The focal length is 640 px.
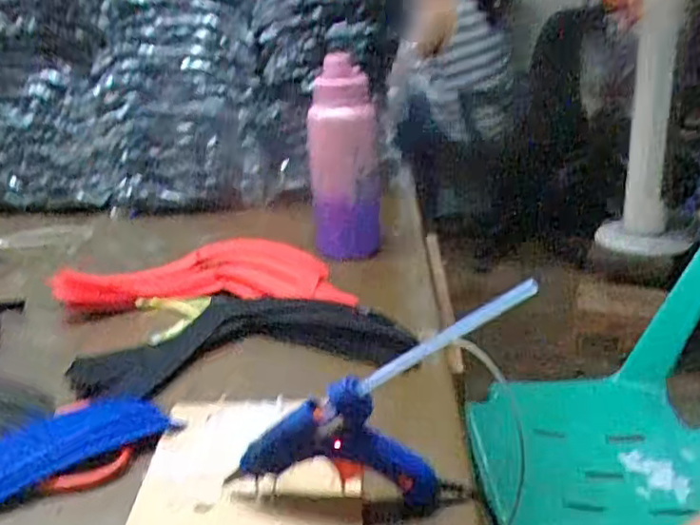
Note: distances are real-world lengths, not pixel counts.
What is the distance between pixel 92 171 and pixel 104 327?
0.377 m

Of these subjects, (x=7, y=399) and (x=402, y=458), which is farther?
(x=7, y=399)

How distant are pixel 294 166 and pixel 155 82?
0.798ft

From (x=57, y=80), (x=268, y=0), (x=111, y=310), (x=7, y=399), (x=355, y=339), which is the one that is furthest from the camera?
(x=57, y=80)

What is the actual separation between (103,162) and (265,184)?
254 millimetres

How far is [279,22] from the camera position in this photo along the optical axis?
85.1cm

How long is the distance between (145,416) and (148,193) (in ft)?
1.871

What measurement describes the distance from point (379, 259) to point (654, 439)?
0.508 meters

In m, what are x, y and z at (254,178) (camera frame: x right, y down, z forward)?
(-0.157, -0.138, 1.059)

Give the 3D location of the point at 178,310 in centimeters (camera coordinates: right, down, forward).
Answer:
(-19.5, 5.5, 73.3)

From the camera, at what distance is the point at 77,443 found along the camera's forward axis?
1.591 ft

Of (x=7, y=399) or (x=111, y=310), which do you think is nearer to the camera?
(x=7, y=399)

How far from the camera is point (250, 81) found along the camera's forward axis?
0.895m

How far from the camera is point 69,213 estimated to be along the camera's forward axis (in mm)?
1041

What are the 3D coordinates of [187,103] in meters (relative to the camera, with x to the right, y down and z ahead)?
(-0.239, -0.235, 0.949)

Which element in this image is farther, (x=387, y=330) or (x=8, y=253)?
(x=8, y=253)

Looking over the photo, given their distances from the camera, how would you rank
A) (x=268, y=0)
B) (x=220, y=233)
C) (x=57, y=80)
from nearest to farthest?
(x=268, y=0), (x=57, y=80), (x=220, y=233)

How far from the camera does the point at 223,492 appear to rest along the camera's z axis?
45.1 cm

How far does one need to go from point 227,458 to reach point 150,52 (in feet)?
2.099

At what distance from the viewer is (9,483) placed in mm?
452

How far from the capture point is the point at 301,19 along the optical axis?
0.817m

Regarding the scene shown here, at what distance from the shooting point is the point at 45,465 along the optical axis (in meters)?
0.470

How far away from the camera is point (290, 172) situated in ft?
3.432
